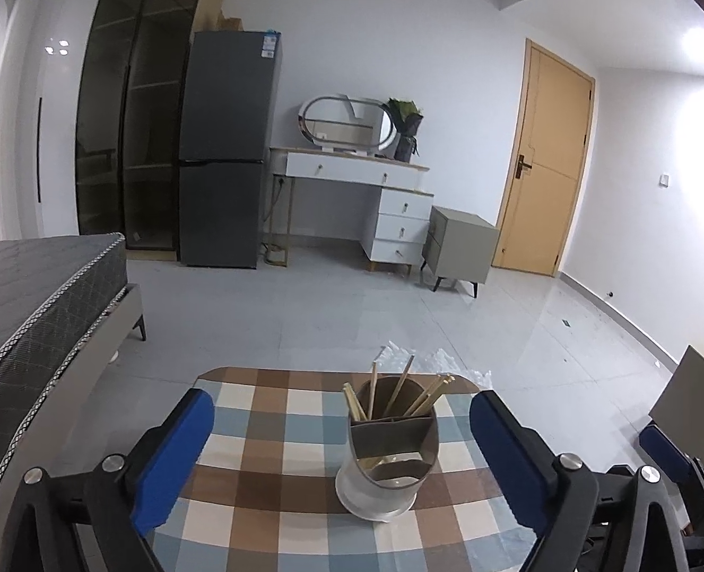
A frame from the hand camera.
Out of the grey fridge near [227, 156] and the checked tablecloth near [287, 554], the one further from the camera is the grey fridge.
Out of the white dresser near [374, 200] and the wooden door near [543, 168], the one further from the camera is the wooden door.
Out of the spot at [313, 29] and the white-and-grey utensil holder near [387, 466], the one further from the camera is the spot at [313, 29].
Out of the small cabinet near [460, 244] and the spot at [362, 528], the one further from the camera is the small cabinet near [460, 244].
Out of the spot at [106, 190] and the spot at [530, 232], the one further from the camera is the spot at [530, 232].
